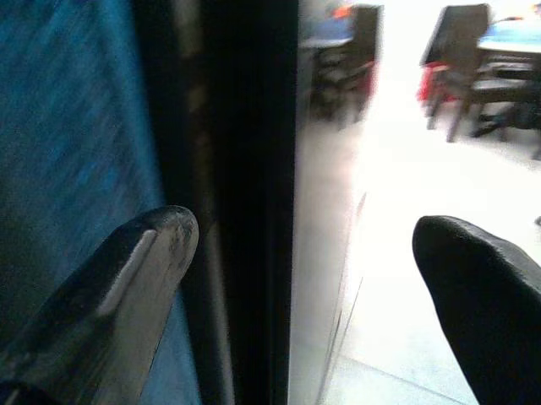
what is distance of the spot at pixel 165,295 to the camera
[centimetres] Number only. 8.0
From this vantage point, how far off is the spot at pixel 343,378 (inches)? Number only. 35.2
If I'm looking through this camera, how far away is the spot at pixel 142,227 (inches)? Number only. 3.0
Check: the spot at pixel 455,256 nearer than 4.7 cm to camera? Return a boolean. False
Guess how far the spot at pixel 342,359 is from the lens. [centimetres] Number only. 93.5
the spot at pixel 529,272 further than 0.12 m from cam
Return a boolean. False
